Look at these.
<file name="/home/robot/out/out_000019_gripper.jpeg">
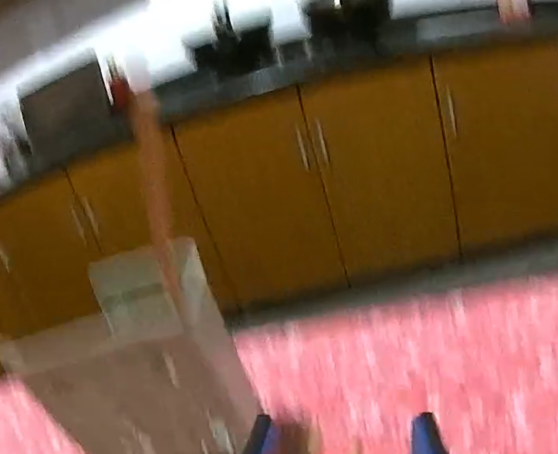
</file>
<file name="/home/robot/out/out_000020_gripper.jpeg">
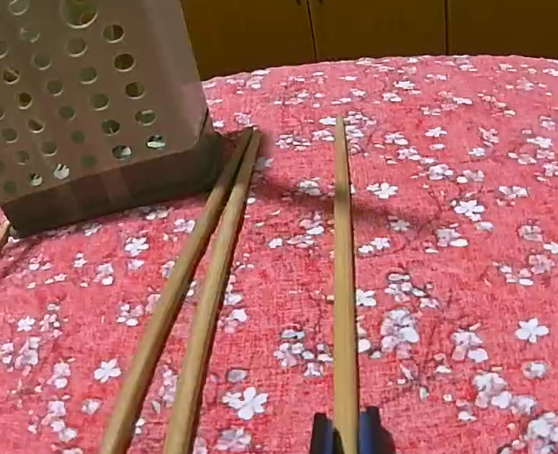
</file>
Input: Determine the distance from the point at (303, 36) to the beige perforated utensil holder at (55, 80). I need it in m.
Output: Around 1.20m.
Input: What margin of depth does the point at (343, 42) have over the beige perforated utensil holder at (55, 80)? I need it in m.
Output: Around 1.09m.
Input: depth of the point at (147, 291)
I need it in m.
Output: Around 0.19m.
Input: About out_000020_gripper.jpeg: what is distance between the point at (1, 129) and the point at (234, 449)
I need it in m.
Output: Around 0.19m.
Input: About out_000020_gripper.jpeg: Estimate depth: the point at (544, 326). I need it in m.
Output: Around 0.13m.
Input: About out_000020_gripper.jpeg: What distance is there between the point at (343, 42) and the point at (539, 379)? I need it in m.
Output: Around 1.30m.
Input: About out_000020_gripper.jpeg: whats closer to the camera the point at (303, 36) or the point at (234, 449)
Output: The point at (234, 449).
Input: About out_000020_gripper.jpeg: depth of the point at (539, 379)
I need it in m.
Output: Around 0.12m.
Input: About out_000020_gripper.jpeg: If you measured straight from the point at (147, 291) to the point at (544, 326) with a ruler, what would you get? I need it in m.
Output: Around 0.15m.
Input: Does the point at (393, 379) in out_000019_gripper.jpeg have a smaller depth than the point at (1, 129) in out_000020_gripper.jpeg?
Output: No.
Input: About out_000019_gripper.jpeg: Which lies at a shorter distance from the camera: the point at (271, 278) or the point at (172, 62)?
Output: The point at (271, 278).
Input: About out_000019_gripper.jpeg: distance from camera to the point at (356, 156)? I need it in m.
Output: Around 1.36m.
